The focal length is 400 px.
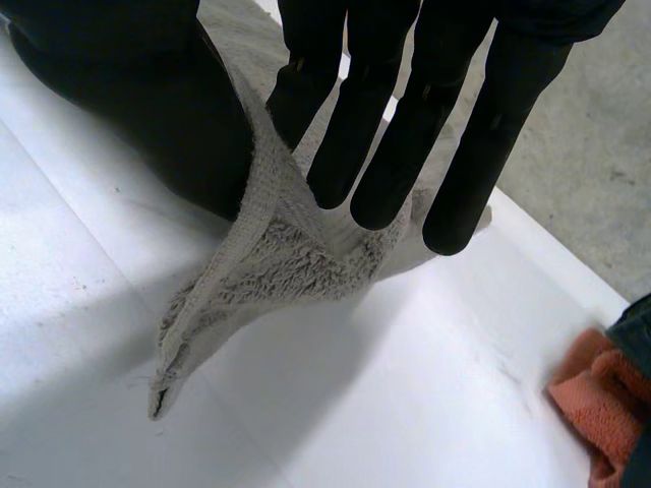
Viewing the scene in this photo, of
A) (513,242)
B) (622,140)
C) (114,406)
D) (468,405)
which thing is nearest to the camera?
(114,406)

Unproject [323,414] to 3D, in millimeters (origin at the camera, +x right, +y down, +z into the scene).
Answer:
(1, 69, 158)

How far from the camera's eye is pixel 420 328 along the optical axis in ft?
0.731

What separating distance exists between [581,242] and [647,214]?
79 mm

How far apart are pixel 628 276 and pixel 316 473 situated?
0.557 metres

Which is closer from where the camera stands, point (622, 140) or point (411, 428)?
point (411, 428)

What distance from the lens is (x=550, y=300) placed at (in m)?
0.357

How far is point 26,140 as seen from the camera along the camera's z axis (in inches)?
6.69

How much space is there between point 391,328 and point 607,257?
0.472m

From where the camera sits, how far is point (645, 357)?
0.652ft

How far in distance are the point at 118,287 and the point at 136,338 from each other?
0.071 feet

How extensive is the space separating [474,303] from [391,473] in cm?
14.8

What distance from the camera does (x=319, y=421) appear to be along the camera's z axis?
15.6cm

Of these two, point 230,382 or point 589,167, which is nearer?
point 230,382

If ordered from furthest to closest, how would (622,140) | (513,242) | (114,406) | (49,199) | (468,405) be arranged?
1. (622,140)
2. (513,242)
3. (468,405)
4. (49,199)
5. (114,406)

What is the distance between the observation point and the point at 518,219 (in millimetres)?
510

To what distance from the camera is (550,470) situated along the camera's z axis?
20.3 centimetres

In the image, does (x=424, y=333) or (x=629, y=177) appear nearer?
(x=424, y=333)

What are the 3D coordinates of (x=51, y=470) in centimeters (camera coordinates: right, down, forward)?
(-7.5, 6.4, 11.0)

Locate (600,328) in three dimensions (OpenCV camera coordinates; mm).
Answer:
(263, 83, 374)

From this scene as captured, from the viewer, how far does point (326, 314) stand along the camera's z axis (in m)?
0.190

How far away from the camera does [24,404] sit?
0.116 m

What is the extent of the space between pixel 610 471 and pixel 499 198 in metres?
0.381
